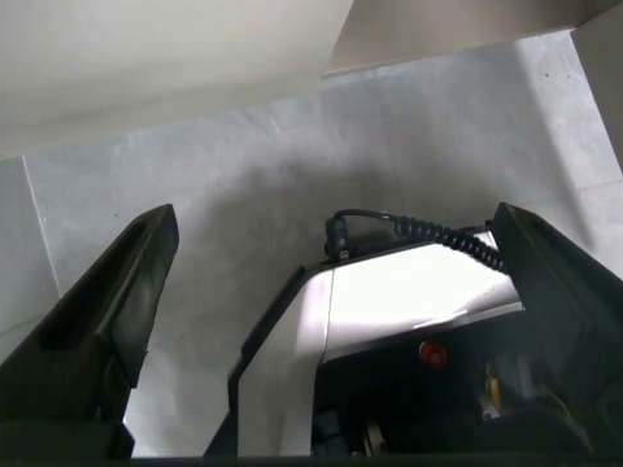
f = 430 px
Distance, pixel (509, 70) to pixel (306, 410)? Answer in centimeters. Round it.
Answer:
62 centimeters
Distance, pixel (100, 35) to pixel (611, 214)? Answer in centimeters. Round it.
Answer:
81 centimeters
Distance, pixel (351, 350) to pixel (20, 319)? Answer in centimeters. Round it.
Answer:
44 centimeters
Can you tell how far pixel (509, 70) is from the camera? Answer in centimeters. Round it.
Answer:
71 centimeters
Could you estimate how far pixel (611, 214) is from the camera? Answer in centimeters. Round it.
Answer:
74 centimeters
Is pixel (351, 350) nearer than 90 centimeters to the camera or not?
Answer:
Yep
